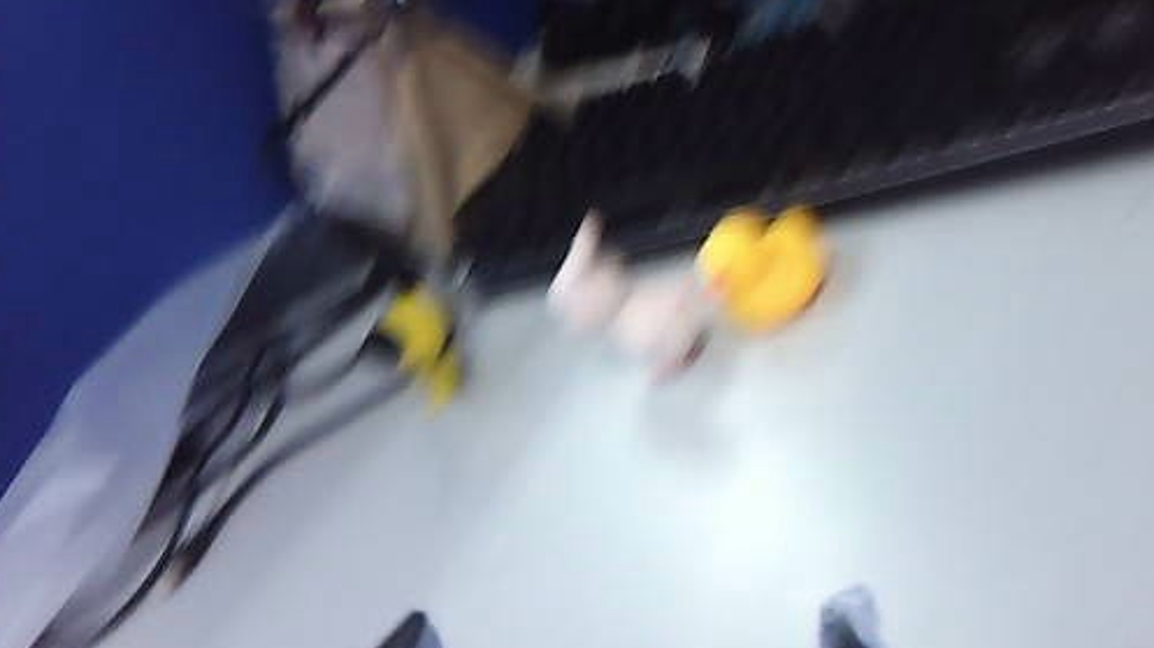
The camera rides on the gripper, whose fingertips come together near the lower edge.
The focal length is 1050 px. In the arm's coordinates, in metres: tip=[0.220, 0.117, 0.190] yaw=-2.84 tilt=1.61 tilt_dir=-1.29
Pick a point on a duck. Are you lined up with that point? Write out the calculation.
Duck: pixel (765, 265)
Where the gripper would land, going straight down: below the image
Error right in the image ≈ -0.042 m
Error up in the image ≈ 0.284 m
Image right, in the arm's axes = (cos(yaw), sin(yaw)) = (cos(-2.84), sin(-2.84)) = (-0.955, -0.297)
Image up, in the arm's axes = (-sin(yaw), cos(yaw)) = (0.297, -0.955)
Move = error right * image right + error up * image up = -0.042 * (-0.955, -0.297) + 0.284 * (0.297, -0.955) = (0.124, -0.259) m
Goal = tip + move = (0.220, 0.117) + (0.124, -0.259) = (0.344, -0.142) m
Length of the move = sqrt(0.124^2 + (-0.259)^2) = 0.287 m
Lined up (within 0.02 m)? 0.287 >= 0.02, so no
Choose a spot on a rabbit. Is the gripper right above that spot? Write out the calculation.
Rabbit: pixel (625, 300)
Where the gripper would land, going straight down: below the image
Error right in the image ≈ -0.101 m
Error up in the image ≈ 0.286 m
Image right, in the arm's axes = (cos(yaw), sin(yaw)) = (cos(-2.84), sin(-2.84)) = (-0.955, -0.297)
Image up, in the arm's axes = (-sin(yaw), cos(yaw)) = (0.297, -0.955)
Move = error right * image right + error up * image up = -0.101 * (-0.955, -0.297) + 0.286 * (0.297, -0.955) = (0.181, -0.243) m
Goal = tip + move = (0.220, 0.117) + (0.181, -0.243) = (0.401, -0.126) m
Length of the move = sqrt(0.181^2 + (-0.243)^2) = 0.303 m
Lined up (within 0.02 m)? 0.303 >= 0.02, so no
